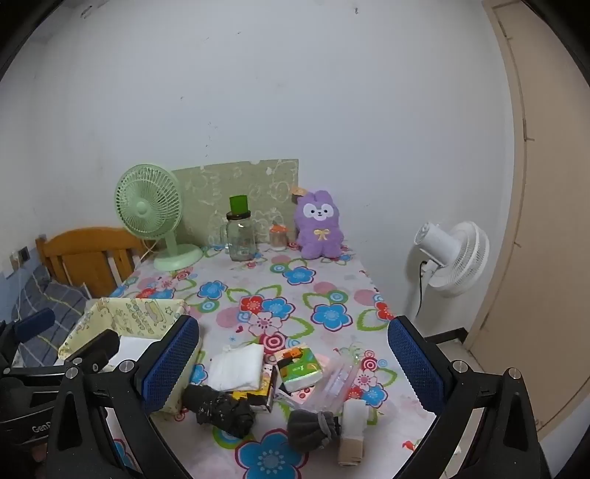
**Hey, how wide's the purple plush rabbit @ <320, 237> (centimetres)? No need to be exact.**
Something like 12 centimetres.

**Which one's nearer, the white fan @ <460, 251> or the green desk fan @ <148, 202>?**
The green desk fan is closer.

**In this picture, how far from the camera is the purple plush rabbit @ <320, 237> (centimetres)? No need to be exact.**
The camera is 64 centimetres from the purple plush rabbit @ <320, 237>.

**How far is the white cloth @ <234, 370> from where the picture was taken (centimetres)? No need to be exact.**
Its depth is about 27 centimetres.

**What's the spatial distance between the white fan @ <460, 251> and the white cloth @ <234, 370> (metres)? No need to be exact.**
~0.74 metres

